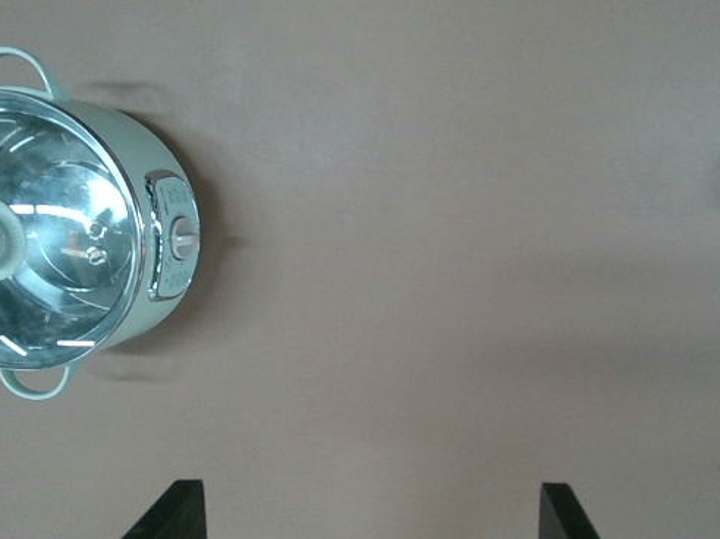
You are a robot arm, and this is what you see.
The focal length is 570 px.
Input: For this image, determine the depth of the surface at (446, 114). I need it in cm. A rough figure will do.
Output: Estimated at 58 cm.
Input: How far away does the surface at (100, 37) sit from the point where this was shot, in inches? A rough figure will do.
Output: Depth: 24 in.
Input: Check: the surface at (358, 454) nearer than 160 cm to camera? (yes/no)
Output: Yes
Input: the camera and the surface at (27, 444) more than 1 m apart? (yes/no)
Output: No
